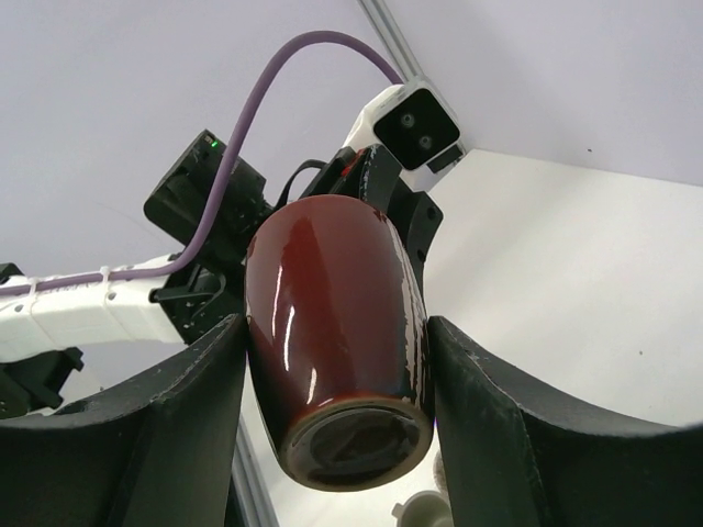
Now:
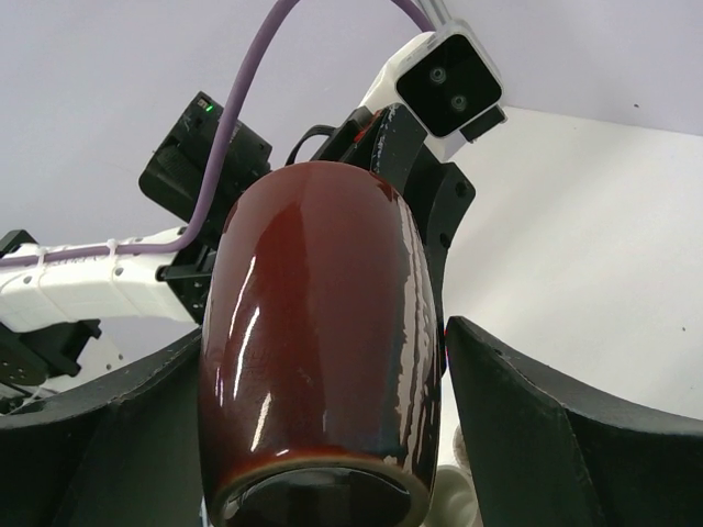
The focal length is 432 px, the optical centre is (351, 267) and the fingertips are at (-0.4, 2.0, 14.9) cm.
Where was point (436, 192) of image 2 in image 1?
[412, 216]
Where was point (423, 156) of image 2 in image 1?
[399, 186]
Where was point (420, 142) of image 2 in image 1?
[396, 175]
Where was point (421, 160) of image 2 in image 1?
[397, 190]
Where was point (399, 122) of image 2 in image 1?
[379, 159]
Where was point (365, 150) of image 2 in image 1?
[352, 183]
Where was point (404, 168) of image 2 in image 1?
[385, 197]
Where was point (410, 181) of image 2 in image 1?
[390, 207]
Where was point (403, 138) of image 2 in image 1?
[383, 173]
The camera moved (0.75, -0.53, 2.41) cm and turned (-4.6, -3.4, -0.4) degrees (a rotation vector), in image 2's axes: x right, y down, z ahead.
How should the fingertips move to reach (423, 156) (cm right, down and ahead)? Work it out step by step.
Same point in image 1: (399, 186)
Lens distortion: small
Without the rotation = (399, 186) rotated by (4.6, 3.4, 0.4) degrees = (427, 149)
Disparity in y = 149 - 156 = -7 px, too small to triangulate
Estimated depth: about 20.8 cm
Right of the camera = (x - centre x) * depth / focal length = (423 - 351) * 20.8 / 432 = 3.5 cm
Down from the camera = (y - centre y) * depth / focal length = (156 - 267) * 20.8 / 432 = -5.3 cm
Offset = (right, down, depth) - fingertips = (3.5, -5.3, 20.8) - (-0.4, 2.0, 14.9) = (3.9, -7.3, 5.9) cm
Between the fingers? no
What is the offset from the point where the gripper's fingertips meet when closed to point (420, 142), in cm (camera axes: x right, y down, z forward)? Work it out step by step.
Same point in image 1: (396, 175)
Lens distortion: small
Without the rotation = (396, 175) rotated by (4.6, 3.4, 0.4) degrees = (424, 138)
Disparity in x = 424 - 420 = 4 px, too small to triangulate
Estimated depth: about 19.3 cm
Right of the camera = (x - centre x) * depth / focal length = (420 - 351) * 19.3 / 432 = 3.1 cm
Down from the camera = (y - centre y) * depth / focal length = (142 - 267) * 19.3 / 432 = -5.6 cm
Offset = (right, down, depth) - fingertips = (3.1, -5.6, 19.3) - (-0.4, 2.0, 14.9) = (3.5, -7.6, 4.4) cm
Between the fingers? no
